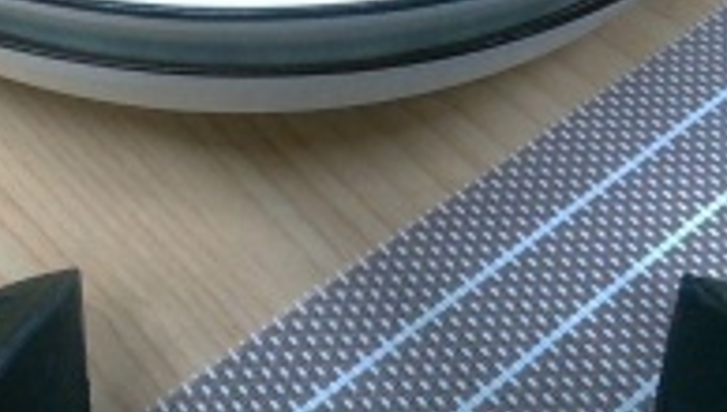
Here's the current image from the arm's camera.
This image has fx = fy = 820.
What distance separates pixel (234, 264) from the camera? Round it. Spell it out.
Eleven centimetres
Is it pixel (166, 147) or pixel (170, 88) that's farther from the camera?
Pixel (166, 147)
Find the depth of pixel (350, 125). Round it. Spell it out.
Thirteen centimetres
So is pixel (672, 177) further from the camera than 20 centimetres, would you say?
No
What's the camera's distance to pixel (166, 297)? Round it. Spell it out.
Eleven centimetres
